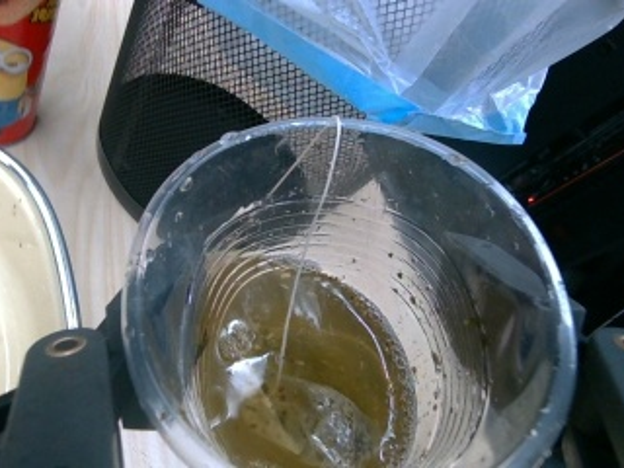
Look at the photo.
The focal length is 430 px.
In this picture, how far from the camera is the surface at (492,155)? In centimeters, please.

156.5 cm, roughly.

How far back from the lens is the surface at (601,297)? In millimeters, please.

The camera is 1783 mm from the surface at (601,297).

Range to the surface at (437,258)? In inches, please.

Roughly 3.9 in from the viewpoint.

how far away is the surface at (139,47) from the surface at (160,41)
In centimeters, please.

My estimate is 2.4 cm.

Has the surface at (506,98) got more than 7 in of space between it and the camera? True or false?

True

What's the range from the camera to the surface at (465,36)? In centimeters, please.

16.5 cm, roughly.

